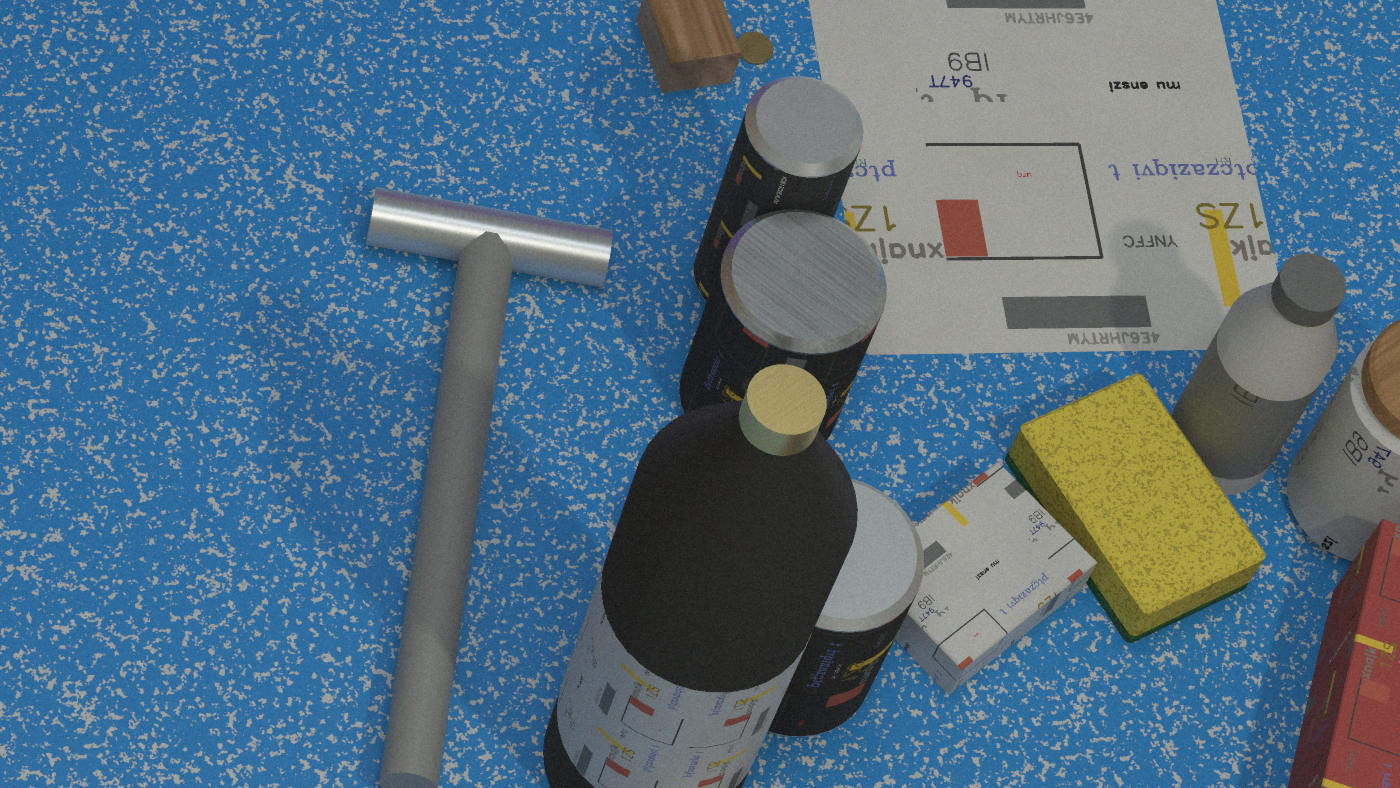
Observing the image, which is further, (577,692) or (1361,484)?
(1361,484)

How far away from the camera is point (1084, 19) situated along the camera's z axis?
2015 mm

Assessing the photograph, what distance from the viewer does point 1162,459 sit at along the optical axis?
6.083 feet

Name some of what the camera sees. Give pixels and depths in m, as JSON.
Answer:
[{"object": "block", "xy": [689, 42], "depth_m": 1.930}]

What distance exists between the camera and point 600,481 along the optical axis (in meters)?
1.83

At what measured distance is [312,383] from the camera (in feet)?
6.00

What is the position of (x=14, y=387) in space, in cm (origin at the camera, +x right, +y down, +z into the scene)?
(-30.3, -0.3, 180.1)

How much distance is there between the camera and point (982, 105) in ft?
6.48

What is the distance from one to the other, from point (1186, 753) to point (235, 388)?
1.491ft

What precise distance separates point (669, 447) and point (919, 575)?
196 mm

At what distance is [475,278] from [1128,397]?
30.4 cm

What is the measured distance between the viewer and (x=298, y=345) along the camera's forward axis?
72.38 inches

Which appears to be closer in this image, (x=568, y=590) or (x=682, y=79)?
(x=568, y=590)

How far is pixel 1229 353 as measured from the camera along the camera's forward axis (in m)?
1.81

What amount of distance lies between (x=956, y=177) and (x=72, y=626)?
1.596 ft

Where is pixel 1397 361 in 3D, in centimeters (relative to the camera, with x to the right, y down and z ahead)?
(30.8, -1.4, 179.8)

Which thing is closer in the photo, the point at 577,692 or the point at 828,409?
the point at 577,692

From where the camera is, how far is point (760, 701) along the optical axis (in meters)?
1.64
